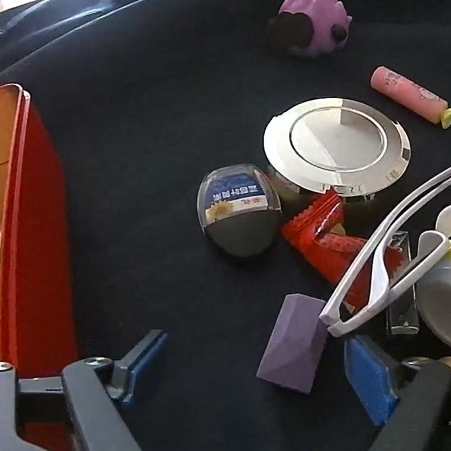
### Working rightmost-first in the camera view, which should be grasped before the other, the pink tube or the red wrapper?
the pink tube

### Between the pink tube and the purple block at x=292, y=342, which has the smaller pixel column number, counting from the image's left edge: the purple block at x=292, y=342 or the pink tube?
the purple block

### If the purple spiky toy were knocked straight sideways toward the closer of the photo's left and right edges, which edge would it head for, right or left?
right

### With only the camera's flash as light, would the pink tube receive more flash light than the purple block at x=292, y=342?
no

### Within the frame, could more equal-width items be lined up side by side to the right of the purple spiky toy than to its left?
no

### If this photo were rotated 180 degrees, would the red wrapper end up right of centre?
no

